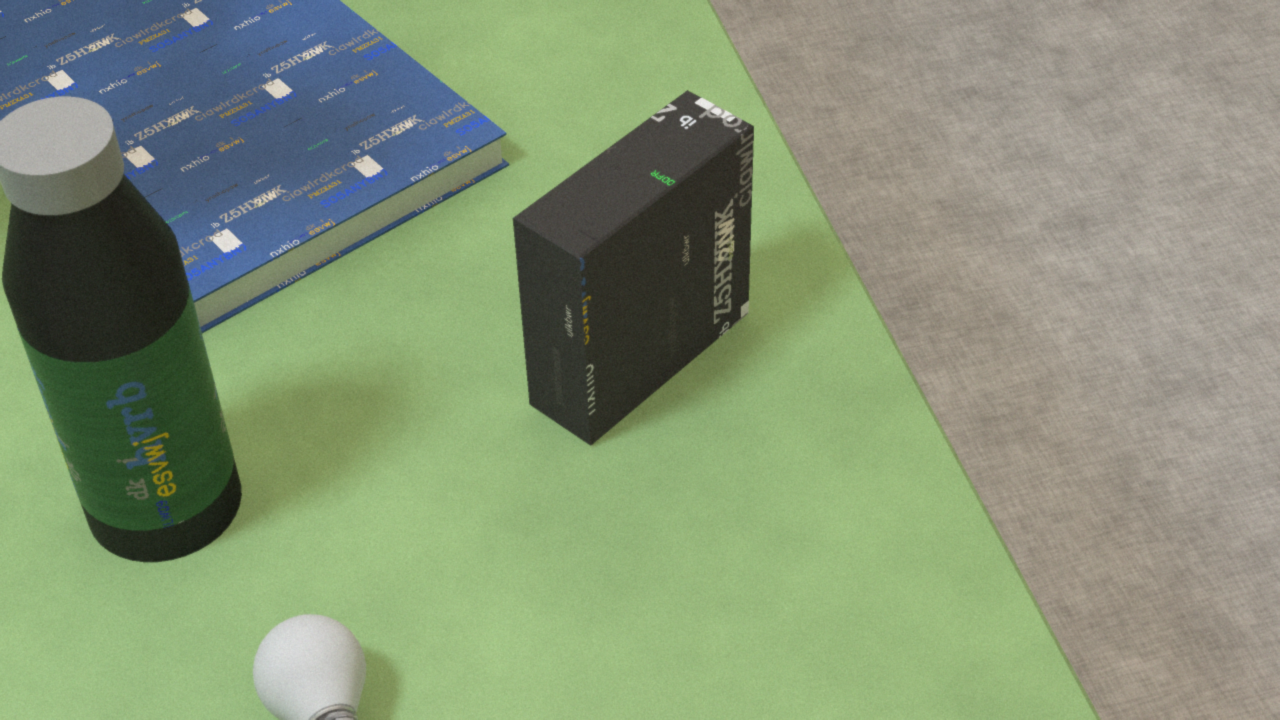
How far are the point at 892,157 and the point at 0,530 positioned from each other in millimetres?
1319

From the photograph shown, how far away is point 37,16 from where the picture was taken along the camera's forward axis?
72.5cm

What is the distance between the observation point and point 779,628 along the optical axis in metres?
0.55

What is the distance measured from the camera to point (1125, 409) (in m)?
1.58

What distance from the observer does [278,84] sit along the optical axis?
2.277 feet

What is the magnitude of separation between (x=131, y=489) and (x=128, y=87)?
0.680ft

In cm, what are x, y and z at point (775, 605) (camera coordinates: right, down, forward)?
(3.8, 7.0, 55.1)

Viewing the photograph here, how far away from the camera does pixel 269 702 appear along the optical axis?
1.675ft

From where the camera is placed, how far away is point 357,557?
1.855 ft

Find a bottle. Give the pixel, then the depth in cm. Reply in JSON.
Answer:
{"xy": [113, 337], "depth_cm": 50.0}

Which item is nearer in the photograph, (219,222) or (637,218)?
(637,218)

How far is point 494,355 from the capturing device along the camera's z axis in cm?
62.1

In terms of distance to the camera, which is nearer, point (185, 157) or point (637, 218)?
point (637, 218)

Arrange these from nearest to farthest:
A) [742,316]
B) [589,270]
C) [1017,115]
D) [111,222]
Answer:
[111,222]
[589,270]
[742,316]
[1017,115]

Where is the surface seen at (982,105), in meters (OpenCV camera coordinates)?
(0.326, -0.242, 1.851)

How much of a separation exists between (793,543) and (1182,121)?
137.4 centimetres

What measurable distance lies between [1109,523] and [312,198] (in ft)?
3.24

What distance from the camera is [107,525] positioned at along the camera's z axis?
0.56 meters
